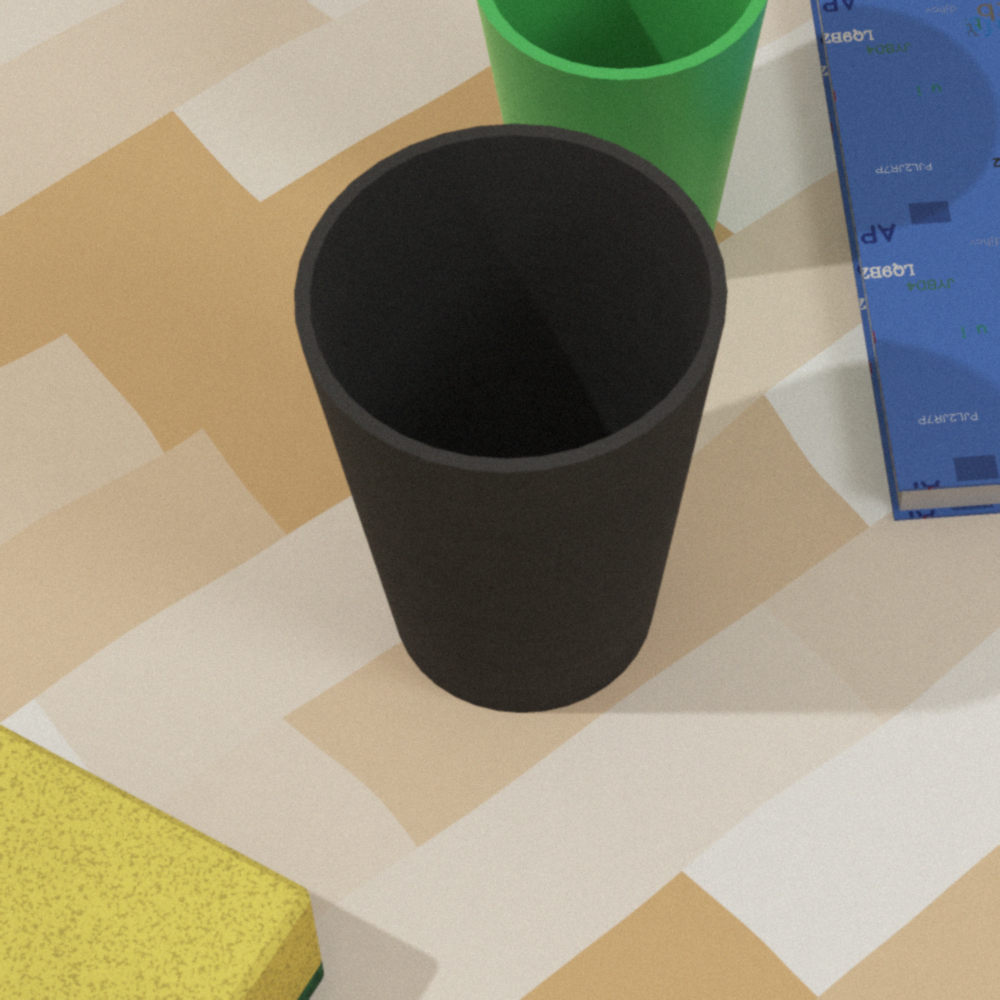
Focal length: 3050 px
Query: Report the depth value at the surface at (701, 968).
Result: Approximately 25 in.
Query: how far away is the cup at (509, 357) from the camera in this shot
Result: Approximately 26 in.
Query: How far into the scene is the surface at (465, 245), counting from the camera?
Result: Approximately 24 in.
